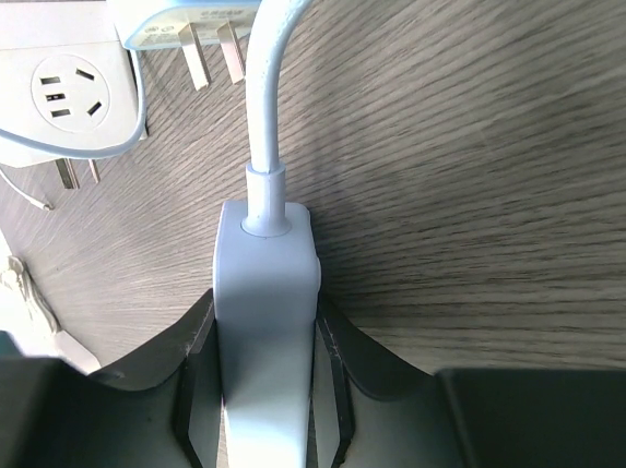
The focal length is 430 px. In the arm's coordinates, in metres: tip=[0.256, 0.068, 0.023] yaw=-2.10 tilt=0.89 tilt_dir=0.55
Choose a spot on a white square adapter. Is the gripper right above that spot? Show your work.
White square adapter: pixel (48, 91)
Going straight down, the gripper lands at: (299, 284)
Offset right in the image ≈ -0.101 m
Offset up in the image ≈ 0.062 m
Image right, in the arm's axes = (cos(yaw), sin(yaw)) = (cos(-2.10), sin(-2.10)) = (-0.505, -0.863)
Image up, in the arm's axes = (-sin(yaw), cos(yaw)) = (0.863, -0.505)
Move = offset right · image right + offset up · image up = -0.101 · (-0.505, -0.863) + 0.062 · (0.863, -0.505) = (0.105, 0.056) m
Target = tip + move = (0.256, 0.068) + (0.105, 0.056) = (0.361, 0.124) m
Length of the move = √(0.105² + 0.056²) = 0.119 m
Lined up (within 0.02 m)? 0.119 ≥ 0.02, so no
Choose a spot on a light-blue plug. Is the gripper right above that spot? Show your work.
Light-blue plug: pixel (190, 20)
Going straight down, the gripper lands at: (299, 284)
Offset right in the image ≈ -0.008 m
Offset up in the image ≈ 0.087 m
Image right, in the arm's axes = (cos(yaw), sin(yaw)) = (cos(-2.10), sin(-2.10)) = (-0.505, -0.863)
Image up, in the arm's axes = (-sin(yaw), cos(yaw)) = (0.863, -0.505)
Move = offset right · image right + offset up · image up = -0.008 · (-0.505, -0.863) + 0.087 · (0.863, -0.505) = (0.079, -0.037) m
Target = tip + move = (0.256, 0.068) + (0.079, -0.037) = (0.335, 0.031) m
Length of the move = √(0.079² + (-0.037)²) = 0.087 m
Lined up (within 0.02 m)? 0.087 ≥ 0.02, so no
